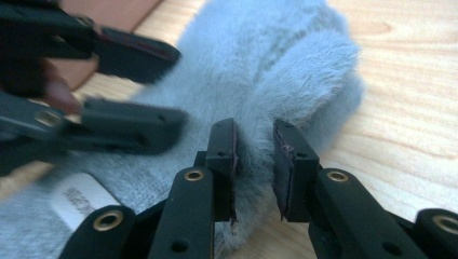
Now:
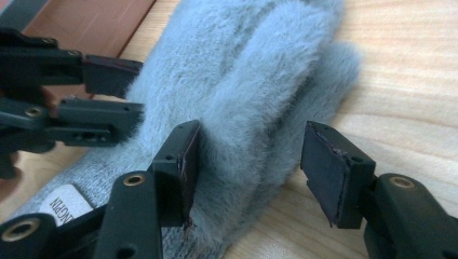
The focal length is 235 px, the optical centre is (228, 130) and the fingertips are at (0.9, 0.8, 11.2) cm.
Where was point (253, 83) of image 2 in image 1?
[278, 95]
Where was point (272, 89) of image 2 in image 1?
[293, 105]
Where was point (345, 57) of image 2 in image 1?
[353, 85]
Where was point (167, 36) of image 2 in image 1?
[203, 33]
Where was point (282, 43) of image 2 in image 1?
[311, 66]
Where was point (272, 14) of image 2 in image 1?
[308, 38]
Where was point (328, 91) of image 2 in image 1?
[338, 112]
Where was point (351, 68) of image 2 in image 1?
[357, 96]
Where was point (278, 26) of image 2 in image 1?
[310, 50]
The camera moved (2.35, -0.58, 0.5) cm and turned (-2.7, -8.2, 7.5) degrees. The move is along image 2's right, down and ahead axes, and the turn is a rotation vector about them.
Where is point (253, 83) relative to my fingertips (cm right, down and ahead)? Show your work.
In image 1: (278, 95)
Lens distortion: small
With the camera's turn undone = (278, 95) rotated by (2.7, 8.2, -7.5) degrees = (309, 73)
Parallax in x = 309 - 253 = 56 px
Pixels from centre = 309 - 228 = 81 px
Depth = (focal length * move right - pixels from centre * move ahead) / parallax = (235 * 2.35 - 81 * 0.5) / 56 = (552.25 - 40.5) / 56 = 511.75 / 56 = 9.1 cm
Right of the camera = (x - centre x) * depth / focal length = (253 - 228) * 9.1 / 235 = 1.0 cm
Down from the camera = (y - centre y) * depth / focal length = (83 - 130) * 9.1 / 235 = -1.8 cm
Offset = (right, down, depth) - fingertips = (1.0, -1.8, 9.1) - (0.9, 0.8, 11.2) = (0.1, -2.6, -2.1) cm
Is that point where the fingertips would close? no
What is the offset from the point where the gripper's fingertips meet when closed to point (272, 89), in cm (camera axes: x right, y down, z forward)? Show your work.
In image 1: (293, 105)
Lens distortion: small
With the camera's turn undone = (293, 105) rotated by (2.7, 8.2, -7.5) degrees = (327, 81)
Parallax in x = 327 - 272 = 55 px
Pixels from centre = 327 - 228 = 99 px
Depth = (focal length * move right - pixels from centre * move ahead) / parallax = (235 * 2.35 - 99 * 0.5) / 55 = (552.25 - 49.5) / 55 = 502.75 / 55 = 9.1 cm
Right of the camera = (x - centre x) * depth / focal length = (272 - 228) * 9.1 / 235 = 1.7 cm
Down from the camera = (y - centre y) * depth / focal length = (89 - 130) * 9.1 / 235 = -1.6 cm
Offset = (right, down, depth) - fingertips = (1.7, -1.6, 9.1) - (0.9, 0.8, 11.2) = (0.8, -2.4, -2.1) cm
Is that point where the fingertips would close? no
